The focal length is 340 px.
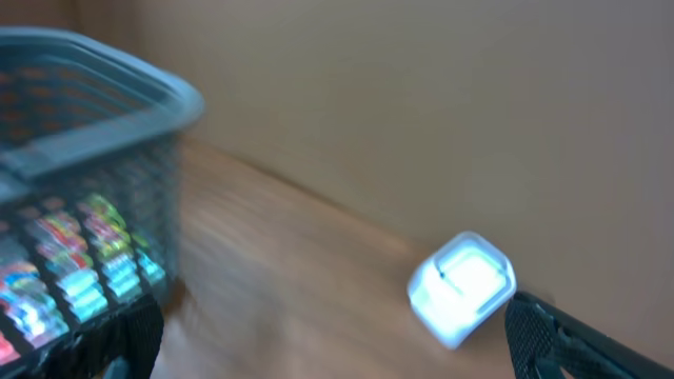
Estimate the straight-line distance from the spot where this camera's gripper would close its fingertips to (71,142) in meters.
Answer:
0.250

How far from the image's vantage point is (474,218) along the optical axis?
1.786 ft

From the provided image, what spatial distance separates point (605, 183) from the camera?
1.406 feet

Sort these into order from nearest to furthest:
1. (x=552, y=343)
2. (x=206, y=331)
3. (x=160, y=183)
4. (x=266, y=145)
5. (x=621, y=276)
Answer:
(x=552, y=343)
(x=160, y=183)
(x=206, y=331)
(x=621, y=276)
(x=266, y=145)

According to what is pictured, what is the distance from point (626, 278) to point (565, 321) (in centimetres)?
54.3

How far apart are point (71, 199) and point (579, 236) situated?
0.591 m

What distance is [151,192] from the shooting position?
13.16 inches

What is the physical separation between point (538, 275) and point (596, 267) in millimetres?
78

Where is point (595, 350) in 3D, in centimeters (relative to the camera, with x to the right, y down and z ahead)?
(4.9, 3.0, 6.4)

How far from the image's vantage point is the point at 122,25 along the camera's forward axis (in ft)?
2.352

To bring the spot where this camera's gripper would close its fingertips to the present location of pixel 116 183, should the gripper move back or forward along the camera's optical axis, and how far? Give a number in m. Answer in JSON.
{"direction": "forward", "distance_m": 0.196}

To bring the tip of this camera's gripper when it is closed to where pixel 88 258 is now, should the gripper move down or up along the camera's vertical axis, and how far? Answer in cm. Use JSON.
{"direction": "down", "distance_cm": 2.8}

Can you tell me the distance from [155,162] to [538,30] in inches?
16.99

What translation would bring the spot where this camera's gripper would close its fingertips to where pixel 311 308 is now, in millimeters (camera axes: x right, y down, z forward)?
(-37, 135, 392)

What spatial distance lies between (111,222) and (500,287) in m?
0.472

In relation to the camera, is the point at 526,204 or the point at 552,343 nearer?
the point at 552,343

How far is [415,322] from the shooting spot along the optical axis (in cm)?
49.8

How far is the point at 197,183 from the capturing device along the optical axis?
659 millimetres

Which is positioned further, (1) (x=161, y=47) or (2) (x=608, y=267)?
(1) (x=161, y=47)

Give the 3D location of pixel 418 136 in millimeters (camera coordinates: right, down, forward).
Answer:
(123, -82, 520)

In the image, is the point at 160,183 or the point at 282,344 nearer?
the point at 160,183

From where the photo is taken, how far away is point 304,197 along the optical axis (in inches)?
26.93

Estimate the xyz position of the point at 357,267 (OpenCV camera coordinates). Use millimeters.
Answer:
(32, 127, 562)

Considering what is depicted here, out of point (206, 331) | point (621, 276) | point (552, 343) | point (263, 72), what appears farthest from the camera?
point (263, 72)

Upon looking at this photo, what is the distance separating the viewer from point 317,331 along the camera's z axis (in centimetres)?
46.2

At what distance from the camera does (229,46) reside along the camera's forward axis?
23.91 inches

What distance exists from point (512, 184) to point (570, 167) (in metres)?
0.074
